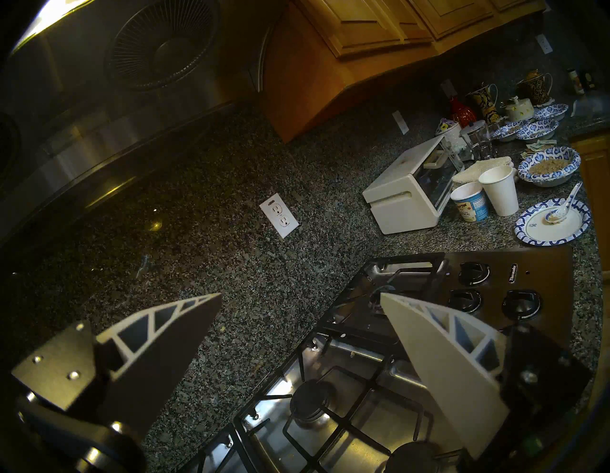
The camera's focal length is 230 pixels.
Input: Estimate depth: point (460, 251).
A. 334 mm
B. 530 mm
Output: B.
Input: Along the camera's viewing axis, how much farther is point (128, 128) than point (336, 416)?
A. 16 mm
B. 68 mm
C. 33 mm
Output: B.
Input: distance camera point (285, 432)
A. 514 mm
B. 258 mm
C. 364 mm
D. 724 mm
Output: C.
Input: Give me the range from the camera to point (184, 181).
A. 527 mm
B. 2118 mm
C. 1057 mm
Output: A.
